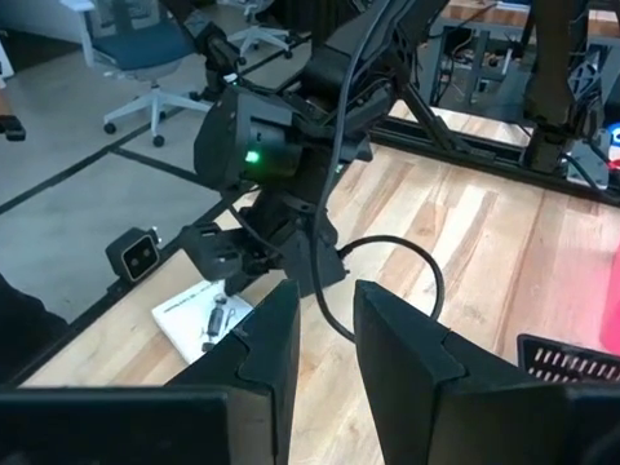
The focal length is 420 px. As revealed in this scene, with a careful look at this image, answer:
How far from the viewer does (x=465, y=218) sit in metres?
0.57

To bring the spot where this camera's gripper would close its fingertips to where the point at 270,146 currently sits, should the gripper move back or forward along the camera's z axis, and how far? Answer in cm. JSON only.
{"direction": "forward", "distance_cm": 20.0}

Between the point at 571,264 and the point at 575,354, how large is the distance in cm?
18.5

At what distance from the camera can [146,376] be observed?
39.4 centimetres

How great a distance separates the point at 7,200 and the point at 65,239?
53.1 cm

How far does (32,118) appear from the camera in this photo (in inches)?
110.45

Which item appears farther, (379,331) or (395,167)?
(395,167)

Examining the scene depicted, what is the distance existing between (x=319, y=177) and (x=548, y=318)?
293mm

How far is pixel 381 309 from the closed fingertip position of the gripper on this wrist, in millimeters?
24

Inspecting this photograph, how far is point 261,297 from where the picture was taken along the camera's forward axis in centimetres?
47.0

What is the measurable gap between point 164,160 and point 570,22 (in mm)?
2209

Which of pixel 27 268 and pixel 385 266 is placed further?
pixel 27 268

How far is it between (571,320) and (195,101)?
268.6 centimetres

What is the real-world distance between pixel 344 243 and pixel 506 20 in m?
1.28

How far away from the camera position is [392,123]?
750 mm

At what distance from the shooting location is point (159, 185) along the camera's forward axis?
2.17m

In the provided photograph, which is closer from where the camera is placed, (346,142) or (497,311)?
(346,142)

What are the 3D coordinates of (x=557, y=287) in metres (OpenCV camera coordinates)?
(0.278, 0.062, 0.482)

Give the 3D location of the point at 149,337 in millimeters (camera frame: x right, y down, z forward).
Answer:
(-166, 108, 427)

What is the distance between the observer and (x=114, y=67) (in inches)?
99.36

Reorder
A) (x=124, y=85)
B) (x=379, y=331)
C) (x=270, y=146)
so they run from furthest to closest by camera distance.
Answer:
(x=124, y=85), (x=270, y=146), (x=379, y=331)

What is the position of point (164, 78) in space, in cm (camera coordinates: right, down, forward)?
(-106.6, -113.3, 303.4)

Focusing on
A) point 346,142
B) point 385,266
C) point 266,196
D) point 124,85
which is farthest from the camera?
point 124,85

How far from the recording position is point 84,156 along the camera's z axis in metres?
2.40

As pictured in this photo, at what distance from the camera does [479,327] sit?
43.9 centimetres

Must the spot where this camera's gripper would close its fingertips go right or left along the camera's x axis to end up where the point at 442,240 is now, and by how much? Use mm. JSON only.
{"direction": "right", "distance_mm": 161}

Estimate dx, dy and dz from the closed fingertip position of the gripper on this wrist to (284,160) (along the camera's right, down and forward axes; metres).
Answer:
(-0.026, -0.073, 0.212)
